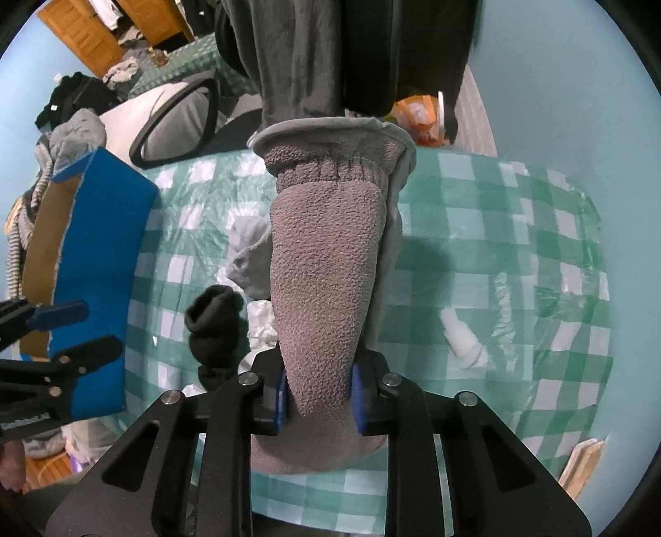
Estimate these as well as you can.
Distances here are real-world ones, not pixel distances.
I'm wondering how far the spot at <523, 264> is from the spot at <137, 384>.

42.9 cm

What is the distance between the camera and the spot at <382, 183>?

Roughly 9.8 cm from the viewpoint.

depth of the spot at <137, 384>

Somewhere near 22.5 cm.

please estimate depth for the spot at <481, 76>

Close to 48.6 cm.

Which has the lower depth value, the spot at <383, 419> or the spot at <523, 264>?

The spot at <383, 419> is closest.

